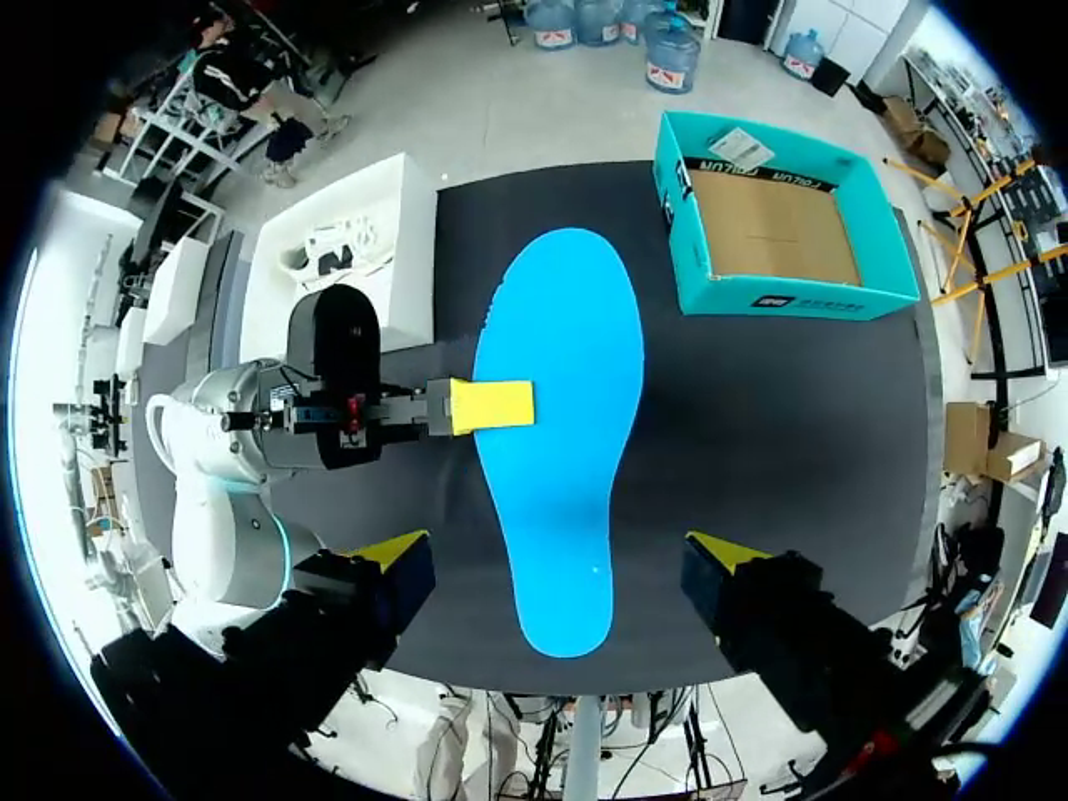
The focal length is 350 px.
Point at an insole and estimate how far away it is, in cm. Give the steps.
Position in the image: (561, 332)
Opposite edges: (476, 443), (624, 443)
Size in the image = 624 - 476 = 148 px
True size ≈ 7.6 cm
Distance from the camera = focal length · true size / size in the image = 350 · 7.6 / 148 = 18.0 cm
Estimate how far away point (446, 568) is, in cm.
53.8
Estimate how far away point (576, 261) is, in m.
0.176
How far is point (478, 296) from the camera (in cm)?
53.3
